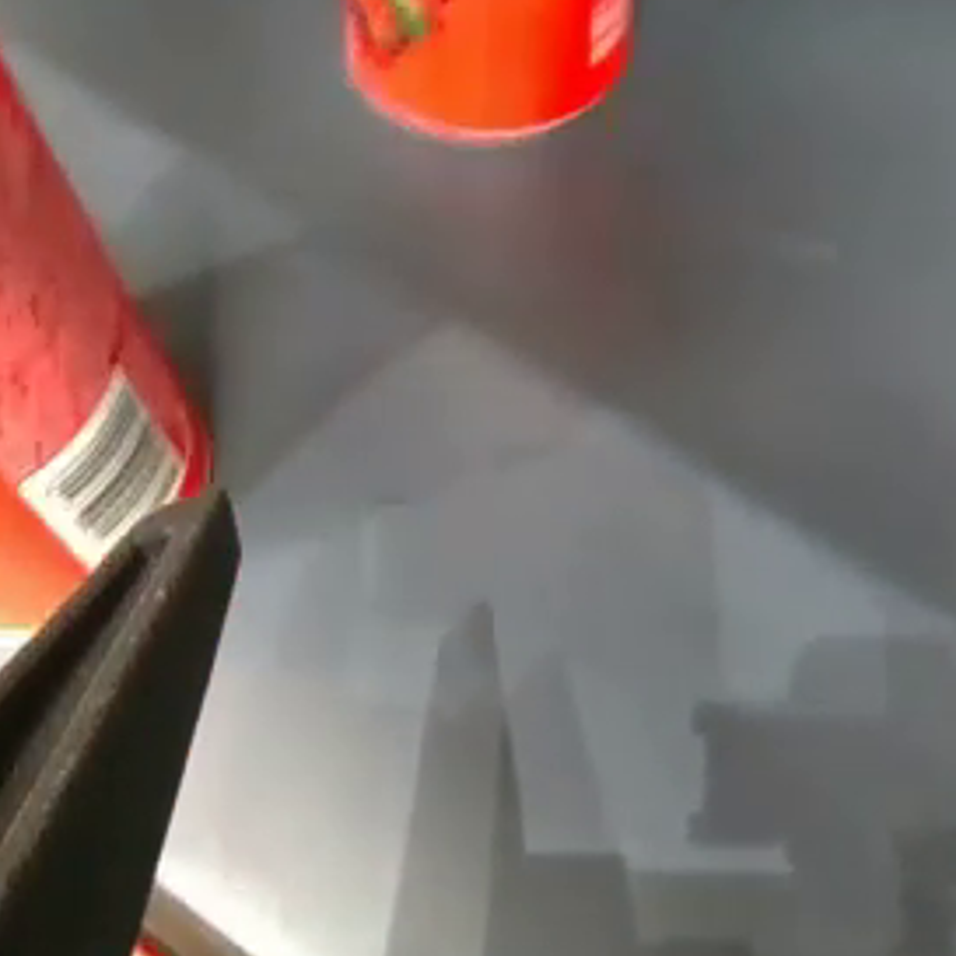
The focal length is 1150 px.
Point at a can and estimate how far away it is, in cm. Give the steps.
Position in the image: (485, 29)
Endpoints: (348, 38), (628, 38)
Size in pixels = 628 - 348 = 280 px
True size ≈ 6.5 cm
Depth = focal length * true size / size in pixels = 1150 * 6.5 / 280 = 26.7 cm
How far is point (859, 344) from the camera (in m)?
0.254
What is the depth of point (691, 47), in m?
0.292
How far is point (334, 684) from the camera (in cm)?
22.1
